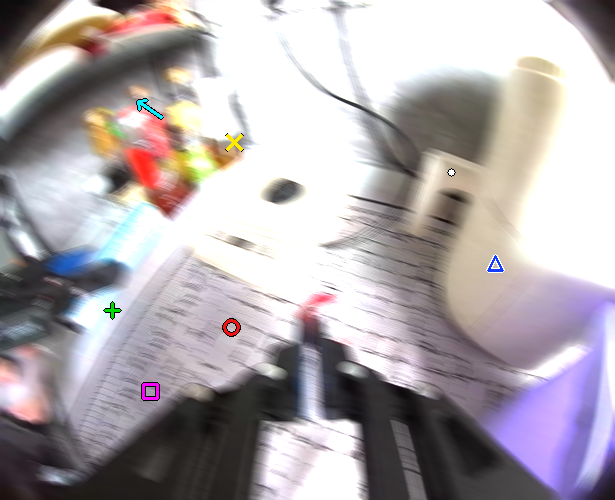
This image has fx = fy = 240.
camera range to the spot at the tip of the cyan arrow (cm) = 27.1
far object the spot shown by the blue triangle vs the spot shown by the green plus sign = spot shown by the green plus sign
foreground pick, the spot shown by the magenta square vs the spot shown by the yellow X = spot shown by the magenta square
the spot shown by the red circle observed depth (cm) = 24.0
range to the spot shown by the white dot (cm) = 18.7
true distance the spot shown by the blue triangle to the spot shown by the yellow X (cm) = 40.3
